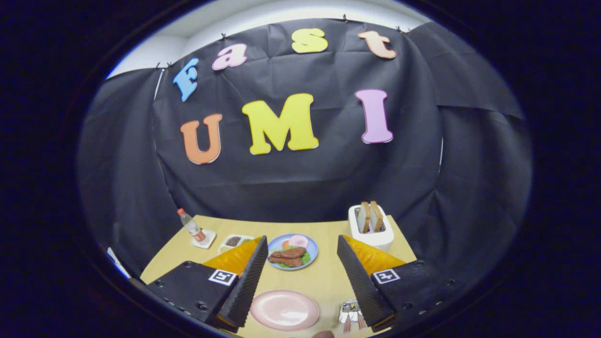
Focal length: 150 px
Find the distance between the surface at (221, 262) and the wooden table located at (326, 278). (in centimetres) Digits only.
44.8

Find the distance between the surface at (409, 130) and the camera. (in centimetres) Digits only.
60.9

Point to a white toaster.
(371, 227)

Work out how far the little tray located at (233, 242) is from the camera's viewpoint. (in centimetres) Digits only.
54.1

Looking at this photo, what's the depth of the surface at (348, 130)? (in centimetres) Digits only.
66.6

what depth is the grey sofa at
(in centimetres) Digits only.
Not in the image

